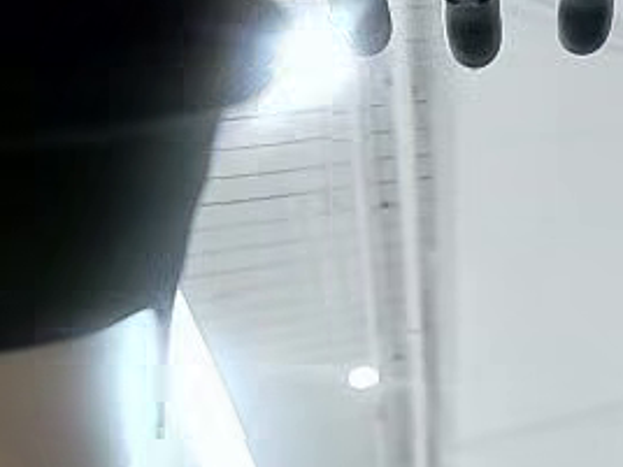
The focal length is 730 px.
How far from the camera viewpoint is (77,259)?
7.0 cm

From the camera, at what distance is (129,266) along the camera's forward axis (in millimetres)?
74

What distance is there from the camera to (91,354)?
3.21 inches

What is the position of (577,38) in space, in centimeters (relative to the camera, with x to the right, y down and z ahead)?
(7.2, -5.4, 19.2)

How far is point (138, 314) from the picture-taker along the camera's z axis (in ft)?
0.265

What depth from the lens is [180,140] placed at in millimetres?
69

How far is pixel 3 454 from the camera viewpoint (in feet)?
0.290

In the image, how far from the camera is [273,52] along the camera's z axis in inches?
2.90

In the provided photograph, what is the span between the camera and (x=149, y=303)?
0.081 metres

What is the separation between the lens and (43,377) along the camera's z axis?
0.081 meters
